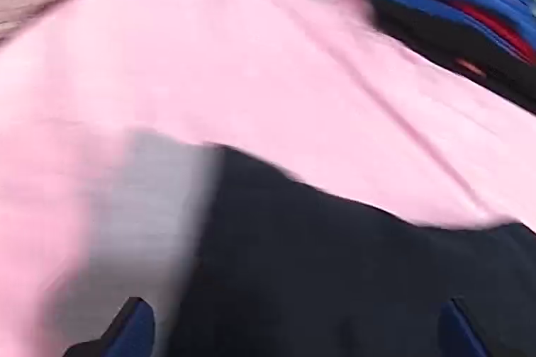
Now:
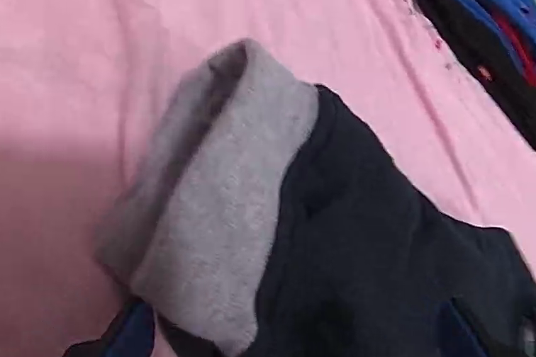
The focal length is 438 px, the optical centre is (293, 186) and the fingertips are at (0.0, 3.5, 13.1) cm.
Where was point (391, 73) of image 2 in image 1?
[355, 105]
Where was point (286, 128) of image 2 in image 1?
[174, 193]
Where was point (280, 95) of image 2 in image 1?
[164, 166]
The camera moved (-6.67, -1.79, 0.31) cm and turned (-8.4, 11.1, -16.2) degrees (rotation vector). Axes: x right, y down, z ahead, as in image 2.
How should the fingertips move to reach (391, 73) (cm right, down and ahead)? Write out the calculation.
In image 1: (355, 105)
Lens distortion: small
With the camera's turn undone = (355, 105) rotated by (8.4, -11.1, 16.2) degrees = (301, 48)
Shift in x = 301 - 391 = -90 px
Pixels from centre = 301 - 293 = 8 px
Depth = (focal length * move right - pixels from centre * move ahead) / shift = (438 * (-6.67) - 8 * 0.31) / (-90) = (-2921.46 - 2.48) / (-90) = -2923.94 / (-90) = 32.5 cm
Right of the camera ≈ 7.6 cm
Down from the camera ≈ -8.7 cm
From the fingertips = (right, down, depth) - fingertips = (7.6, -8.7, 32.5) - (0.0, 3.5, 13.1) = (7.6, -12.2, 19.4) cm
If I closed now, would that point be between the fingertips? no
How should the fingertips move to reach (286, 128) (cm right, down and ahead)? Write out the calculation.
In image 1: (174, 193)
Lens distortion: small
With the camera's turn undone = (174, 193) rotated by (8.4, -11.1, 16.2) degrees = (88, 78)
Shift in x = 88 - 286 = -198 px
Pixels from centre = 88 - 293 = -205 px
Depth = (focal length * move right - pixels from centre * move ahead) / shift = (438 * (-6.67) - (-205) * 0.31) / (-198) = (-2921.46 - (-63.55)) / (-198) = -2857.91 / (-198) = 14.4 cm
Right of the camera = (x - centre x) * depth / focal length = (286 - 293) * 14.4 / 438 = -0.2 cm
Down from the camera = (y - centre y) * depth / focal length = (128 - 186) * 14.4 / 438 = -1.9 cm
From the fingertips = (right, down, depth) - fingertips = (-0.2, -1.9, 14.4) - (0.0, 3.5, 13.1) = (-0.2, -5.4, 1.3) cm
If I closed now, would that point be between the fingertips? no
